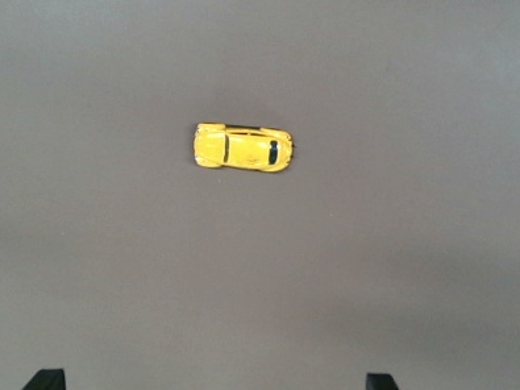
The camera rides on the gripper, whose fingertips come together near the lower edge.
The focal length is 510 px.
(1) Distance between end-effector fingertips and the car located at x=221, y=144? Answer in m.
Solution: 0.399 meters
